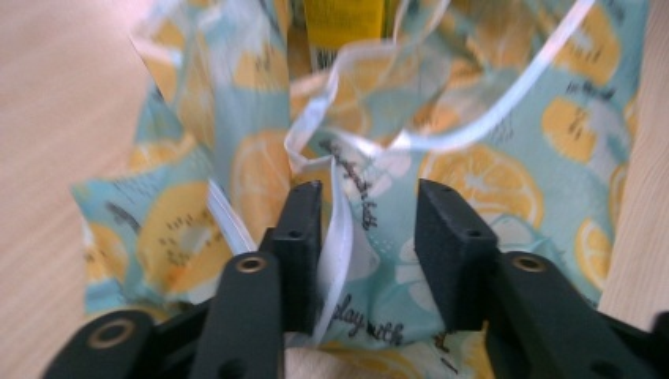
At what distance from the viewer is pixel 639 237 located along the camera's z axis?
0.147 metres

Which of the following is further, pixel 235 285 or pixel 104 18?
pixel 104 18

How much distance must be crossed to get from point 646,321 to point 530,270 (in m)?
0.105

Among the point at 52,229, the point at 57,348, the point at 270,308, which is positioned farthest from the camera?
the point at 52,229

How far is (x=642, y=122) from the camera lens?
18.1 centimetres

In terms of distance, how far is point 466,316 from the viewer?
0.075 meters

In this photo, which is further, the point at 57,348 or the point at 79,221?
the point at 79,221

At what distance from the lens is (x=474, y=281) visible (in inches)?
2.86

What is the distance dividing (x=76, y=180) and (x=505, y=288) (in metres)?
0.205

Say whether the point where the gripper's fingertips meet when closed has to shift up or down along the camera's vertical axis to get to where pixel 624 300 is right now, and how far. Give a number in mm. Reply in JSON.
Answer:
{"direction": "down", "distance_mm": 35}

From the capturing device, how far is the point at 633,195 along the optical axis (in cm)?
15.8

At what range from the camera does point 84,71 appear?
227mm

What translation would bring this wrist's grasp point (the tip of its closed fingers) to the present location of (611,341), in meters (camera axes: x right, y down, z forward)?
(0.028, 0.013, -0.067)

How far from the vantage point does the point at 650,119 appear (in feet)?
0.597

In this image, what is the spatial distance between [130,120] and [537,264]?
21.6 cm

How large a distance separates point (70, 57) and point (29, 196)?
11.7cm

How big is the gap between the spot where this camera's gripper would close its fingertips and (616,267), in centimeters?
11.3

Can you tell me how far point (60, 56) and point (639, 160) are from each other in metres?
0.359

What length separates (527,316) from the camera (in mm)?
53

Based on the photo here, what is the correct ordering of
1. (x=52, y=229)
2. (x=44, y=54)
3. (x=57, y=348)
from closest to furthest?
(x=57, y=348)
(x=52, y=229)
(x=44, y=54)

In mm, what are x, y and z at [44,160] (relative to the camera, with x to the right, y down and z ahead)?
(-160, -16, 187)

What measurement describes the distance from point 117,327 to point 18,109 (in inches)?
9.21

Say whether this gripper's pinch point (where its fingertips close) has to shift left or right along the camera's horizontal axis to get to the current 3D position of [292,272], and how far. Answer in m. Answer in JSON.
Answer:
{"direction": "left", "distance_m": 0.019}

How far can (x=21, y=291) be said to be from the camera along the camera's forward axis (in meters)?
0.148

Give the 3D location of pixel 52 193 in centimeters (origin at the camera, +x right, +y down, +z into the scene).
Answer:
(-14.5, 0.2, 17.5)

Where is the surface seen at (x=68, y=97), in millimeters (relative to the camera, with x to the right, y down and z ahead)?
(-168, -58, 214)
